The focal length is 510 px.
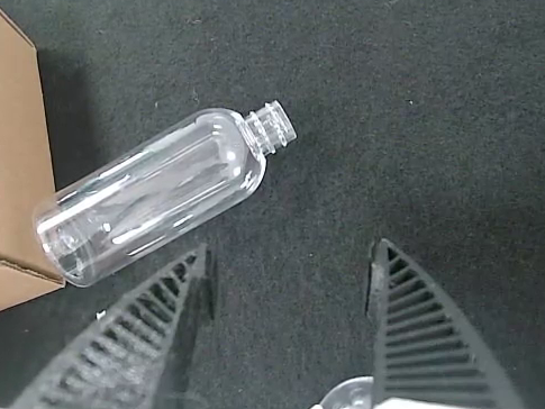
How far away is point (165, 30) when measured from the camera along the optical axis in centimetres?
27.8

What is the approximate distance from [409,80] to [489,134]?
43mm

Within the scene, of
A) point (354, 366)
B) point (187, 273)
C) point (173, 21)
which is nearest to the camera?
point (187, 273)

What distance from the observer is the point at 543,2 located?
23.4 centimetres

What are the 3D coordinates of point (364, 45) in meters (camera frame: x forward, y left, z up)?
(0.247, -0.044, 0.077)

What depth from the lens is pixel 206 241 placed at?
8.96 inches

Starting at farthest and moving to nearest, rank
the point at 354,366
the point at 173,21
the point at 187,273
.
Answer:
the point at 173,21, the point at 354,366, the point at 187,273

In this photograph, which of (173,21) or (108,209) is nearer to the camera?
(108,209)

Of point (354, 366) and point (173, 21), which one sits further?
point (173, 21)

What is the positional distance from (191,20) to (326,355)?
0.619ft

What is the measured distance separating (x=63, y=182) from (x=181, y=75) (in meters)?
0.082

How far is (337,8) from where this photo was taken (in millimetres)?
258

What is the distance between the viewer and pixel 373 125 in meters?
0.231

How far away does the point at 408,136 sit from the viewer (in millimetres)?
225

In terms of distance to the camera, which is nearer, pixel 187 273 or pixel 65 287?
pixel 187 273

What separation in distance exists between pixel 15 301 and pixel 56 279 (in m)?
0.029

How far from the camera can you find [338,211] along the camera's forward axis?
0.720ft

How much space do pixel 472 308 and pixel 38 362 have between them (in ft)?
0.606

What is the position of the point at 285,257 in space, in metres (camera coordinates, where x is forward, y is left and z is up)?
(0.217, -0.006, -0.023)

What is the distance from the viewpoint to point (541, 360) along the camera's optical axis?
0.610ft

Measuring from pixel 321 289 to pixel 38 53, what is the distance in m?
0.218

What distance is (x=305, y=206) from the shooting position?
0.224m

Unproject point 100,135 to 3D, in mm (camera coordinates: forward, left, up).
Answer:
(263, 90, 36)
